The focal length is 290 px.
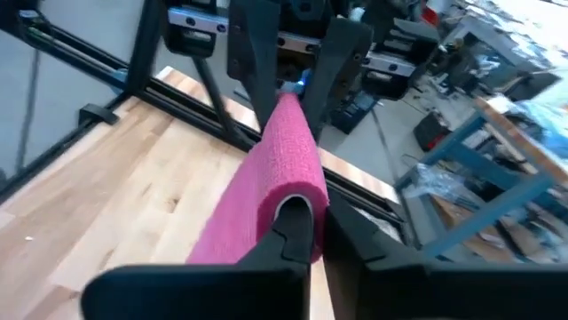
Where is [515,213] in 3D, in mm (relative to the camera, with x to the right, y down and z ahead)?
(1680, 400, 2058)

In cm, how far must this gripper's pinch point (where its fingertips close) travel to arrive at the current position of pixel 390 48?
15.1

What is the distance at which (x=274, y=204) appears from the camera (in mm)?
95

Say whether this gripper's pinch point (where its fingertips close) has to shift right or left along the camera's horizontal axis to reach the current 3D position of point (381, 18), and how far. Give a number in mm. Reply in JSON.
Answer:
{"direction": "right", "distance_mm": 54}

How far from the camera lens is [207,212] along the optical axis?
19.47 inches

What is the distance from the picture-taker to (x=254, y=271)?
3.5cm

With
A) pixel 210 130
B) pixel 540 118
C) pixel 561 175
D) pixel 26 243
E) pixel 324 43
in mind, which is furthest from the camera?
pixel 540 118

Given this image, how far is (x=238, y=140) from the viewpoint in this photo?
2.141 ft

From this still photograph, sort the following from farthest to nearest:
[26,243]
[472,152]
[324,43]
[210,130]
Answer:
1. [472,152]
2. [210,130]
3. [26,243]
4. [324,43]

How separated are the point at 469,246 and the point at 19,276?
186.3 cm

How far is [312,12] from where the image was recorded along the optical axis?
0.591 feet

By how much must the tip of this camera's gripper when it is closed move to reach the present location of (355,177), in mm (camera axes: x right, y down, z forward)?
(199, 36, 724)

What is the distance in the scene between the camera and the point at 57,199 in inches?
15.16

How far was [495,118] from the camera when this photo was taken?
1.574 meters

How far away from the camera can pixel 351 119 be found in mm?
2806

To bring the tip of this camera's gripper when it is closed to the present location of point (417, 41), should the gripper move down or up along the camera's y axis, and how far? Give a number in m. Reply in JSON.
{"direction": "up", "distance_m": 0.100}

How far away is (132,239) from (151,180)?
113mm

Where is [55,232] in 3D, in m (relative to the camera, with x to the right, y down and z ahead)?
(-0.285, 0.093, 0.356)

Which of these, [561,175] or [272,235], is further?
[561,175]

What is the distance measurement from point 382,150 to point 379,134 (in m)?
0.350

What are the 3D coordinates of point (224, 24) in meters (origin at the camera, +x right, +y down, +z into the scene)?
(-0.041, -0.092, 0.197)

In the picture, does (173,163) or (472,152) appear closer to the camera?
(173,163)

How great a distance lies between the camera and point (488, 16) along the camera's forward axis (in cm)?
459.6

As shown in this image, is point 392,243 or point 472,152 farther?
point 472,152

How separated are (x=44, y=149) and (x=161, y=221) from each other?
0.667 ft

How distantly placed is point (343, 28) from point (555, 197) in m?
2.621

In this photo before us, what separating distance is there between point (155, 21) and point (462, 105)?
18.094 ft
